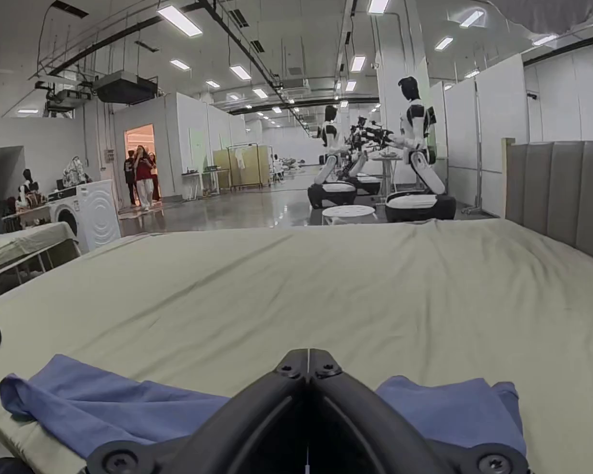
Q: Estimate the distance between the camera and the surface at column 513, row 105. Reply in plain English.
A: Estimated at 1.91 meters.
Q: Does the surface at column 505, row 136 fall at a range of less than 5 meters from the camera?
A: Yes
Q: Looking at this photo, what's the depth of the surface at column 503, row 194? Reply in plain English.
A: Its depth is about 1.02 meters.
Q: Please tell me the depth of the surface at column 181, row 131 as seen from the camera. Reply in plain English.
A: Somewhere near 6.72 meters.
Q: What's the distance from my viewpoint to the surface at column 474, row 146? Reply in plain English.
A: It's 2.88 meters away.
